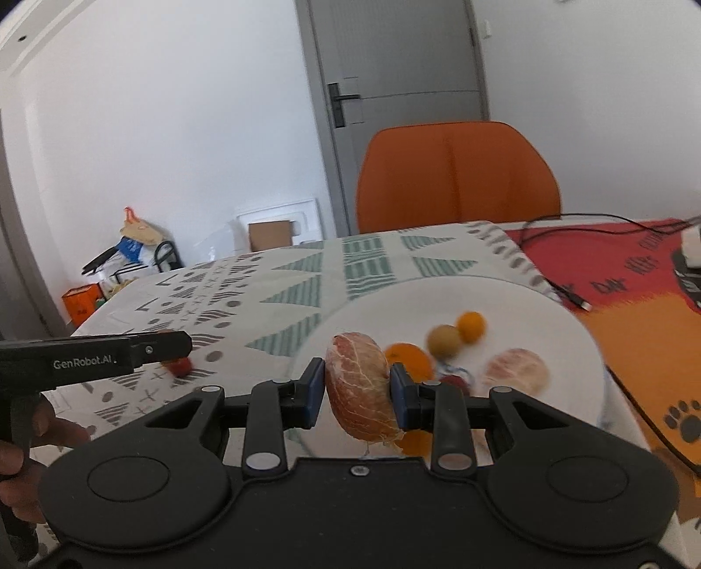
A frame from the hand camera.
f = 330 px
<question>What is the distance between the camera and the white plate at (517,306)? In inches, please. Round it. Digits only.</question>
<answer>9</answer>
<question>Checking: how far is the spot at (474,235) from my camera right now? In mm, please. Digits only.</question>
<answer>441</answer>
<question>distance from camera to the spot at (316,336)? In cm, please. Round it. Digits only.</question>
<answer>24</answer>
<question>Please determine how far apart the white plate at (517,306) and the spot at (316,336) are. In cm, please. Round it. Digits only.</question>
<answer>16</answer>
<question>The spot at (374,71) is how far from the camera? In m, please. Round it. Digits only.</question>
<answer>1.34</answer>
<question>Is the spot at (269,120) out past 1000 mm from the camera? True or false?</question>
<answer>True</answer>
